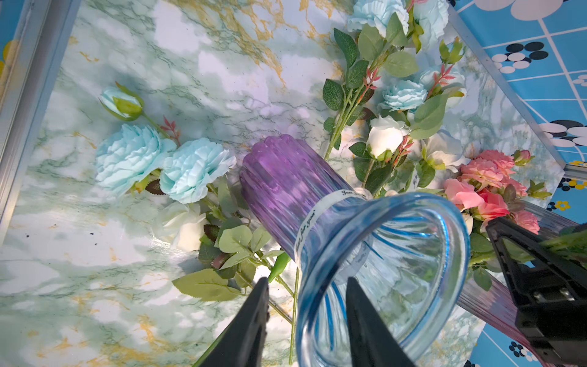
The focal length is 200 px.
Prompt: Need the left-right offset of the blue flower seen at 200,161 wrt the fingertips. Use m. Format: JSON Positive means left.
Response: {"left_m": 0.102}

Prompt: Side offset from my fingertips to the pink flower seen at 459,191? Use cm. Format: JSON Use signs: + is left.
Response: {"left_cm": -30.8}

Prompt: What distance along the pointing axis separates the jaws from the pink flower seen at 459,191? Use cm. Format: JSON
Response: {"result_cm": 28.3}

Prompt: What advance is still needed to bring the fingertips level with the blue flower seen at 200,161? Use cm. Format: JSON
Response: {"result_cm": 12.4}

